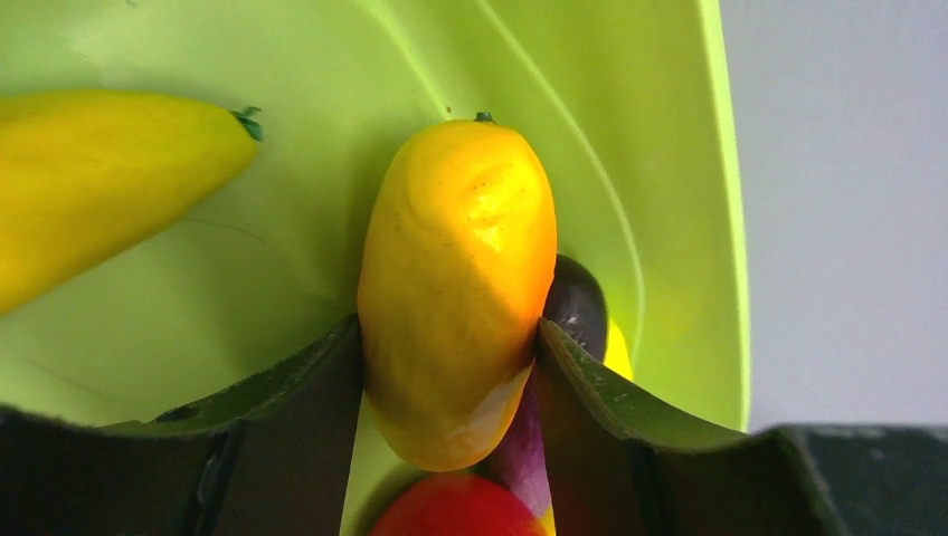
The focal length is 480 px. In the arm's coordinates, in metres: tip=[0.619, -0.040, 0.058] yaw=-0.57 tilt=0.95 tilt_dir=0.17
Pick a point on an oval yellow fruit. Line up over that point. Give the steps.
Oval yellow fruit: pixel (458, 268)
Spot straight below the gripper: (452, 327)
Offset right in the image ~ -0.017 m
Offset up in the image ~ 0.027 m
Image right, in the arm's axes = (cos(yaw), sin(yaw)) = (cos(-0.57), sin(-0.57)) = (0.842, -0.540)
Image up, in the arm's axes = (-sin(yaw), cos(yaw)) = (0.540, 0.842)
Move = offset right * image right + offset up * image up = -0.017 * (0.842, -0.540) + 0.027 * (0.540, 0.842) = (0.000, 0.032) m
New position = tip + move = (0.619, -0.040) + (0.000, 0.032) = (0.619, -0.008) m
Length of the move = sqrt(0.000**2 + 0.032**2) = 0.032 m
Lined up before the move (within 0.02 m)? 0.032 >= 0.02, so no
